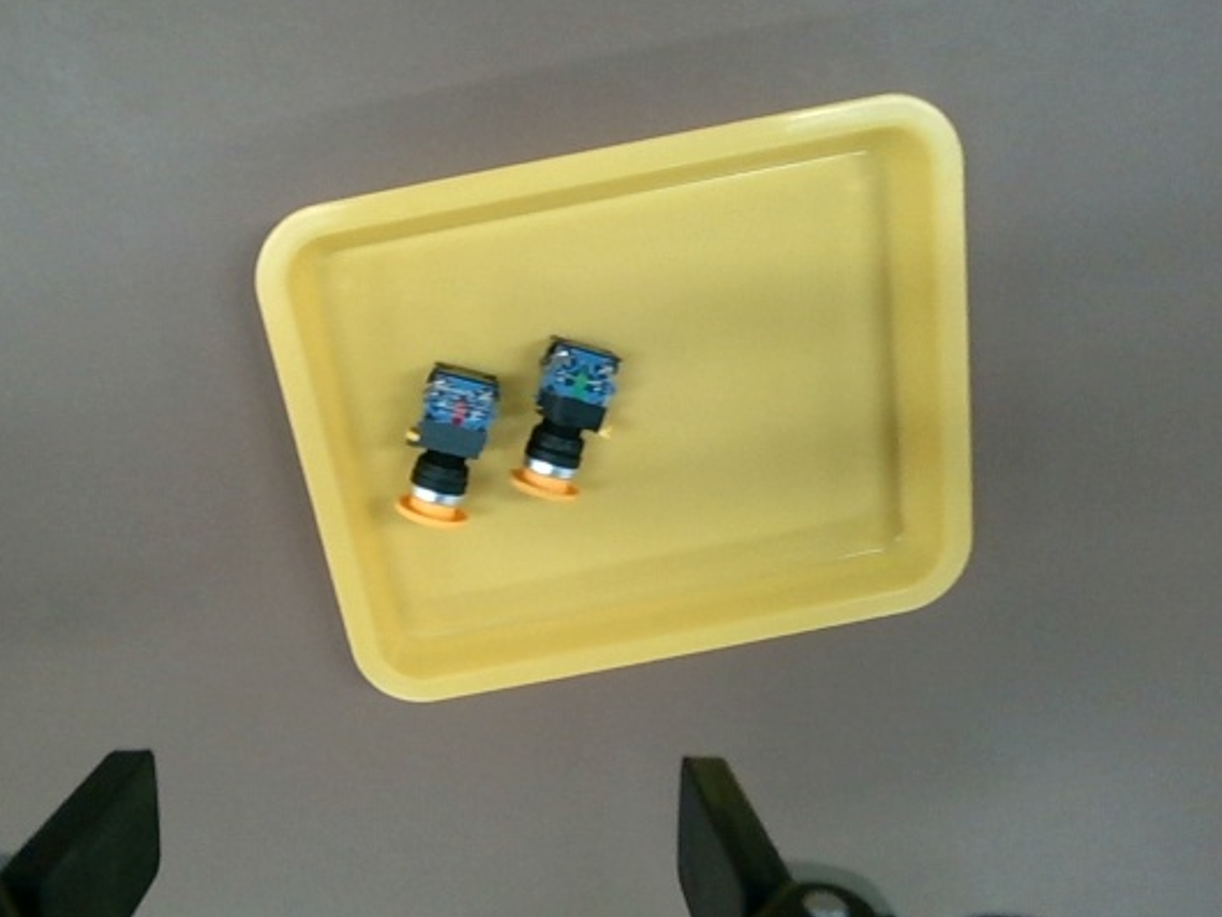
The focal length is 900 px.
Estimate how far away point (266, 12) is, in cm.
41.5
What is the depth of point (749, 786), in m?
0.551
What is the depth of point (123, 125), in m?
0.427
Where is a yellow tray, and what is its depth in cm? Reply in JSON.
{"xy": [768, 266], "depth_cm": 45.8}
